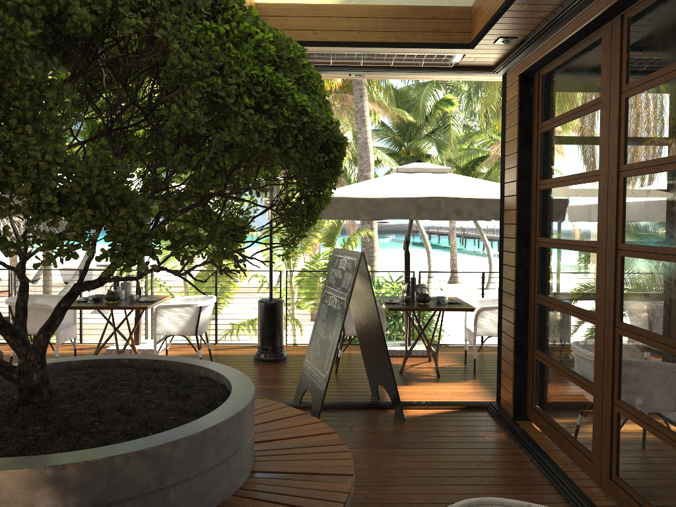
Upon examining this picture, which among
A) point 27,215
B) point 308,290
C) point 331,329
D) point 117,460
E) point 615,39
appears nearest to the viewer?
point 27,215

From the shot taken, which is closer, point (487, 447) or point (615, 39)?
point (615, 39)

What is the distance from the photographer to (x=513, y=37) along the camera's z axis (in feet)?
13.9

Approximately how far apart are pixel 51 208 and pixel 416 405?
13.9 feet

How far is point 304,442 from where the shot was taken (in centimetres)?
294

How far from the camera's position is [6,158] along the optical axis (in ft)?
4.36

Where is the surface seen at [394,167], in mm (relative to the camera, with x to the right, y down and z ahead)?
(2842, -3774, 29468)

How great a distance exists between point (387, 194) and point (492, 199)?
966mm

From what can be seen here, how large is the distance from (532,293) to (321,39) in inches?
103

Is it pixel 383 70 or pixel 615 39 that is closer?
pixel 615 39

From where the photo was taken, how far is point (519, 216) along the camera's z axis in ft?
15.7

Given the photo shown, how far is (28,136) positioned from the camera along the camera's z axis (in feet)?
4.45

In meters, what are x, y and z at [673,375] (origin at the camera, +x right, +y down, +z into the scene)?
(1.64, 0.65, 2.86)

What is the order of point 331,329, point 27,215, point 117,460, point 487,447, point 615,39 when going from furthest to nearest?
point 331,329
point 487,447
point 615,39
point 117,460
point 27,215

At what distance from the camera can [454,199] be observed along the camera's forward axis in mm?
5384

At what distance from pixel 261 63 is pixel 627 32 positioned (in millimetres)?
2441

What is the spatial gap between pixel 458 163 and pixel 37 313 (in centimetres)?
3371

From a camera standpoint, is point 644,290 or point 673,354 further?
point 644,290

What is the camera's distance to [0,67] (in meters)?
1.34

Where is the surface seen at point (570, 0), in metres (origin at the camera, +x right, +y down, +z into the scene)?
(1.37, -1.42, 3.44)

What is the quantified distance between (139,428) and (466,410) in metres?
3.45

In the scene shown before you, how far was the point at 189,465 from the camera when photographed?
215 cm

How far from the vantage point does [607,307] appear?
11.4 ft
